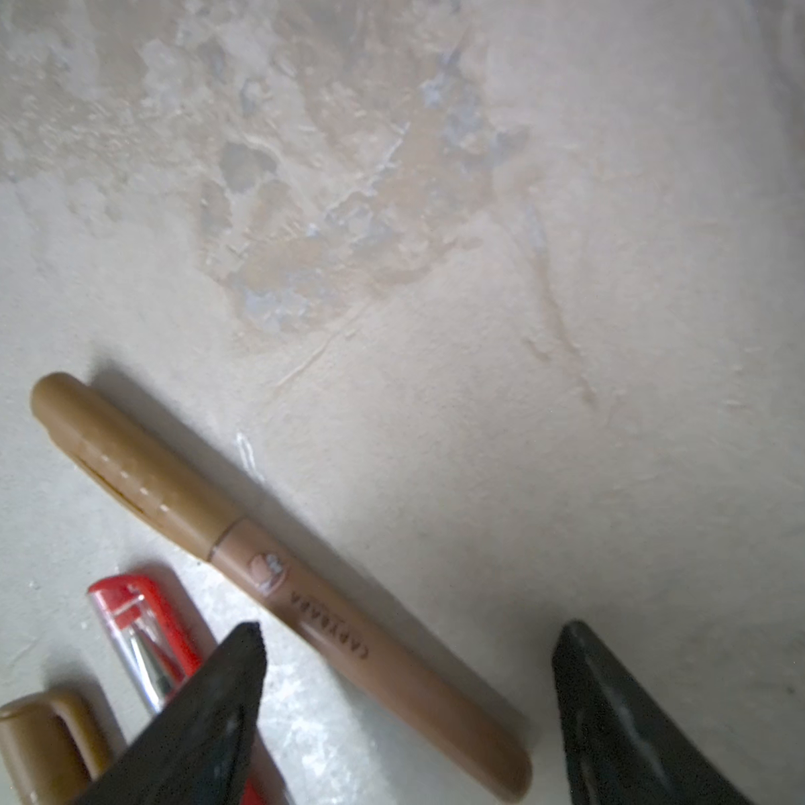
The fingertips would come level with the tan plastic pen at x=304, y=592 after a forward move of 1.0 cm.
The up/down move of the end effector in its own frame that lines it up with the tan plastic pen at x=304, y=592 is 0.7 cm up.
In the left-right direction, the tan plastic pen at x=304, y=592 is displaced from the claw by 2.2 cm left.
